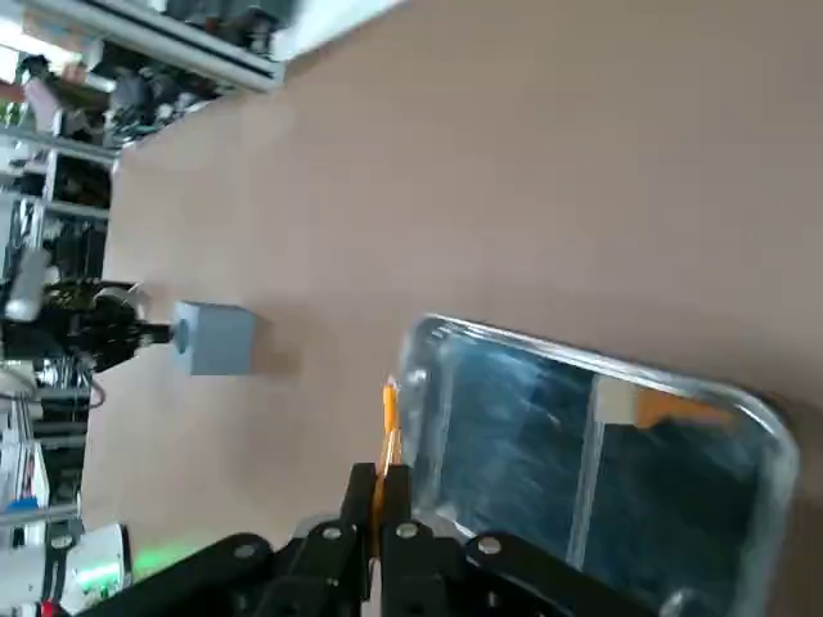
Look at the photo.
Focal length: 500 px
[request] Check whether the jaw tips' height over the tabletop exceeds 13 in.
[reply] nope
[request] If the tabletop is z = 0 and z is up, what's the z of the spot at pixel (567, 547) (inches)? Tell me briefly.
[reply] Measured up from the tabletop, the spot at pixel (567, 547) is at 0.0 in.
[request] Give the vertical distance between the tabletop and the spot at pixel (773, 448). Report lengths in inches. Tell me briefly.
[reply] The spot at pixel (773, 448) is 0.6 in above the tabletop.
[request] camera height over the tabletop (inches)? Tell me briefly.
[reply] The camera is 11.4 in above the tabletop.
